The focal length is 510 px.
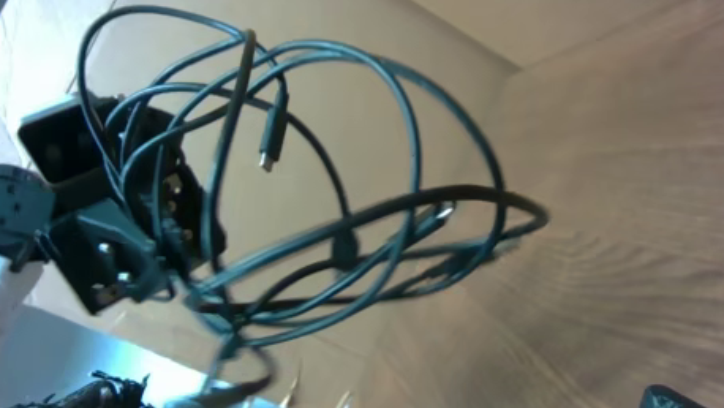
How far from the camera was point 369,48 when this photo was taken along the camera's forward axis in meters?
0.94

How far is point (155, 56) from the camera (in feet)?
3.05

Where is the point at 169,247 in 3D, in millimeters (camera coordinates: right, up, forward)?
(-101, -23, 276)

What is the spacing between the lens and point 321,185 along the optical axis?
0.94 meters

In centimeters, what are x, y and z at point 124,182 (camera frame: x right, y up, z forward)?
(-14.1, 1.2, 31.4)

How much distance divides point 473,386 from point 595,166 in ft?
0.88

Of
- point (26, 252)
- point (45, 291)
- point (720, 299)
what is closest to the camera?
point (720, 299)

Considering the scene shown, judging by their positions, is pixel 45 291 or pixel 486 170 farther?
pixel 45 291

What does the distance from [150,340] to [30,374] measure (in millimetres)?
2946

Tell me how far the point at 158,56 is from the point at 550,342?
809mm

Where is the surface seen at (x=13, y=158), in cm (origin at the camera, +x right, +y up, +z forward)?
(-58.9, 7.5, 89.9)

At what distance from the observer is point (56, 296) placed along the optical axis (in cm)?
88.8

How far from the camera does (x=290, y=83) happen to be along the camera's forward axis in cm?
92.5

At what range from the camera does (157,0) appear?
3.051 ft

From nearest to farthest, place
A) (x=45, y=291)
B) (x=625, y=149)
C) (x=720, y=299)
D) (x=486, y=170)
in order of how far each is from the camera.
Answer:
(x=720, y=299)
(x=625, y=149)
(x=486, y=170)
(x=45, y=291)

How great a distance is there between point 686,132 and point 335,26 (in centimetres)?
66.3

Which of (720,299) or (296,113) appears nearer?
(720,299)

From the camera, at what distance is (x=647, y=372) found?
33.4 cm

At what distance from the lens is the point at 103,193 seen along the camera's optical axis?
331 millimetres

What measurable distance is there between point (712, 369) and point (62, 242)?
0.40m

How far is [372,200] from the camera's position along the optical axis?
3.132 ft

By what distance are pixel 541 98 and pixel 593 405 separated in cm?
49.4

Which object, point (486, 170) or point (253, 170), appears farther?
point (253, 170)
